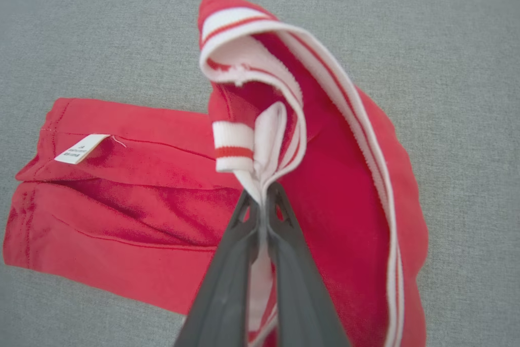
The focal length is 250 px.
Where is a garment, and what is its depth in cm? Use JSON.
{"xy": [119, 220], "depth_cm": 18.7}
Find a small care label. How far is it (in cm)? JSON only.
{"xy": [73, 155], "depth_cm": 18.8}
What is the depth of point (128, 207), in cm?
19.4
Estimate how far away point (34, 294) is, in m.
0.201
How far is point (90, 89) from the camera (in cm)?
23.2
